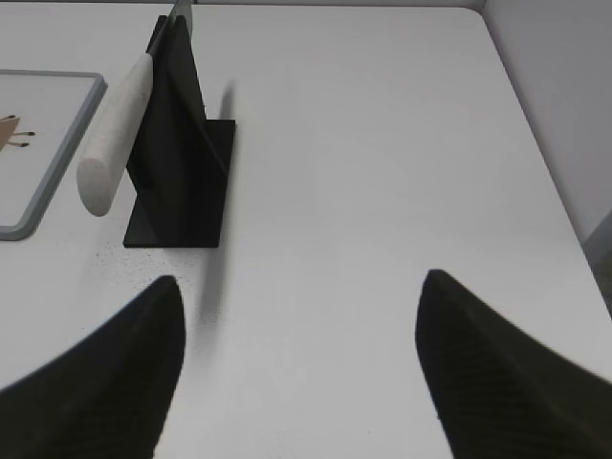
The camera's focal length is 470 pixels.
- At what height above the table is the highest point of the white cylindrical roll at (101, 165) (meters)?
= 0.151
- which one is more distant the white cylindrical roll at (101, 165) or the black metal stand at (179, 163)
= black metal stand
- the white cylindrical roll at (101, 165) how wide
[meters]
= 0.024
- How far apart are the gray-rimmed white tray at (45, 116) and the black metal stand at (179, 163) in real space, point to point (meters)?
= 0.211
